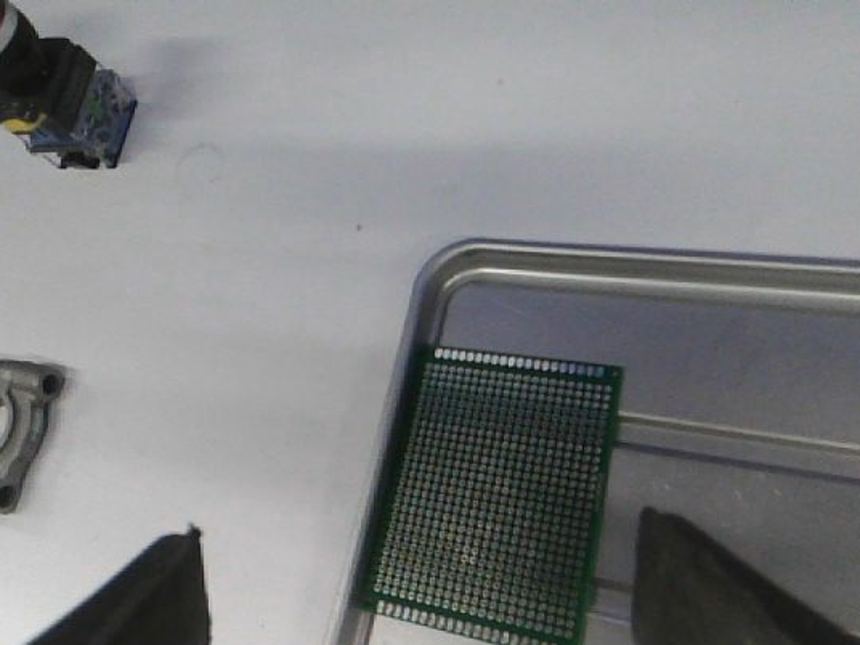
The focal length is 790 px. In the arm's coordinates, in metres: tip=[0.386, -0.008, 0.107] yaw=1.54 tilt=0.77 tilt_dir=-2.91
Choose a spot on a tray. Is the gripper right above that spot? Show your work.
Tray: pixel (770, 413)
Going straight down, the gripper lands at: (522, 625)
Error right in the picture ≈ 0.069 m
Error up in the picture ≈ 0.050 m
Picture right, in the arm's axes = (cos(yaw), sin(yaw)) = (cos(1.54), sin(1.54)) = (0.031, 1.000)
Picture up, in the arm's axes = (-sin(yaw), cos(yaw)) = (-1.000, 0.031)
Move = error right · picture right + error up · picture up = 0.069 · (0.031, 1.000) + 0.050 · (-1.000, 0.031) = (-0.048, 0.071) m
New position = tip + move = (0.386, -0.008) + (-0.048, 0.071) = (0.338, 0.063) m
Length of the move = √((-0.048)² + 0.071²) = 0.086 m
Lined up (within 0.02 m)? 0.086 ≥ 0.02, so no
